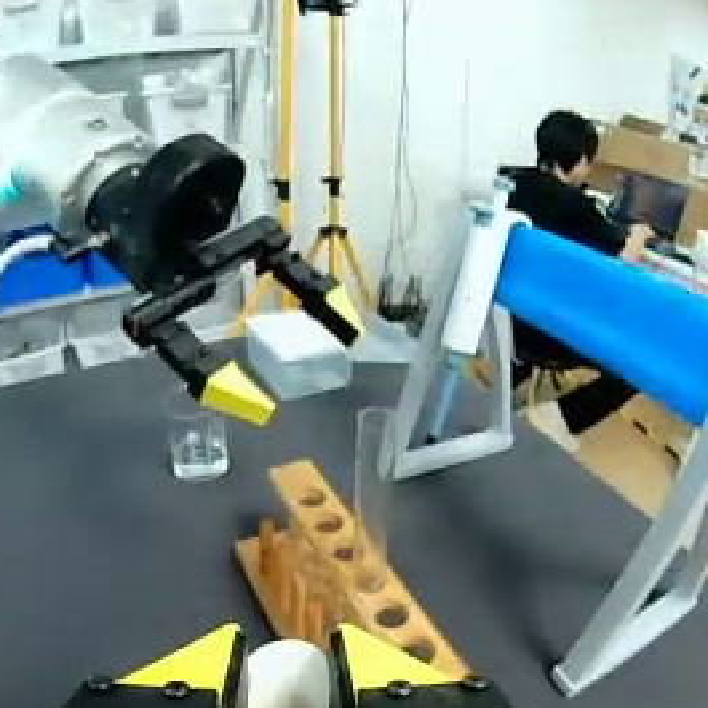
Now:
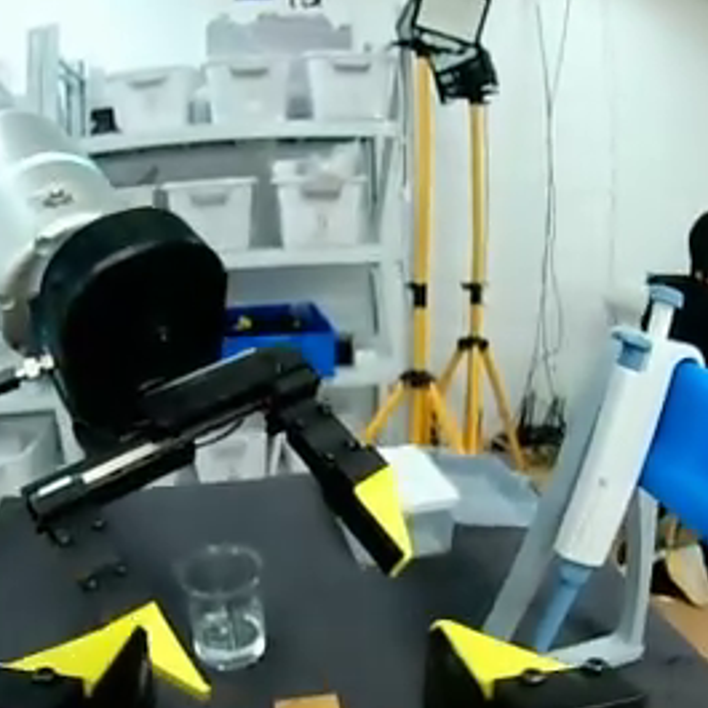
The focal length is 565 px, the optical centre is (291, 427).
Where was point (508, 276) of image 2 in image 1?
[362, 167]
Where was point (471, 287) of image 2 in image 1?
[330, 181]
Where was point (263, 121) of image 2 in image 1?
[132, 39]
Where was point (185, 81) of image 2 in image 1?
[57, 5]
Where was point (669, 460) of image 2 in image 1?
[514, 283]
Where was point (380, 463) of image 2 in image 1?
[336, 284]
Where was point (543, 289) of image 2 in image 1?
[397, 180]
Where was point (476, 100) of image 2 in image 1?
[336, 12]
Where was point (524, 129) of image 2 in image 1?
[380, 35]
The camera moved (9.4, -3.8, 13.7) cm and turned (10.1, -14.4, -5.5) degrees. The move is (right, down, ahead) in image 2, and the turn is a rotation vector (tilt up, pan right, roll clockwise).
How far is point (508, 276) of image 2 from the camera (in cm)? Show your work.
Match in image 1: (362, 167)
Lens distortion: too large to triangulate
Depth by eye ≈ 236.2 cm
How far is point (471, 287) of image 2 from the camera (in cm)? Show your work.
Match in image 1: (330, 181)
Lens distortion: too large to triangulate
Depth by eye ≈ 189.5 cm
